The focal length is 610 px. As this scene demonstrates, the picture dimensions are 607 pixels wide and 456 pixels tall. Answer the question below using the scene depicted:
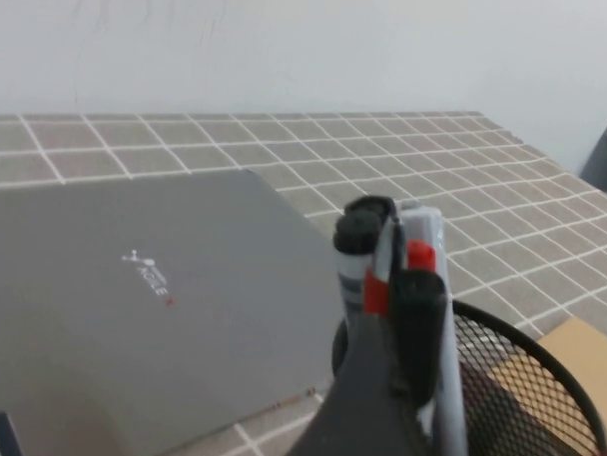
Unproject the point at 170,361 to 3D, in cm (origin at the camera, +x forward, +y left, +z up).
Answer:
(29.1, 6.3, -6.4)

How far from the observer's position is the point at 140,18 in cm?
49.2

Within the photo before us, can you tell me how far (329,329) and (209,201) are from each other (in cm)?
14.1

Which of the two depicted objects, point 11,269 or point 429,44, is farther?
point 429,44

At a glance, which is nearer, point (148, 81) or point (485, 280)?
point (485, 280)

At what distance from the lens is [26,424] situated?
243 mm

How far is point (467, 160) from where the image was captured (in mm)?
659

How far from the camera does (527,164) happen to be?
2.300ft

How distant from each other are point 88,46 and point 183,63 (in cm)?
8.3

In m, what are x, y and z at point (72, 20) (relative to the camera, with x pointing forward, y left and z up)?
(0.462, 0.173, 0.156)

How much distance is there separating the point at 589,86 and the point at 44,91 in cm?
84.6

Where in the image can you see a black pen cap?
(363, 232)

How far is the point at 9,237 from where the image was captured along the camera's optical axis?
339mm

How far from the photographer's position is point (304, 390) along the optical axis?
301mm

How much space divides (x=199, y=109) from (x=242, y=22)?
0.087m

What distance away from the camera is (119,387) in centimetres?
27.0

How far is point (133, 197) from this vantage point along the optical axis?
0.408 m

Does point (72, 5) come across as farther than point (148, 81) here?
No
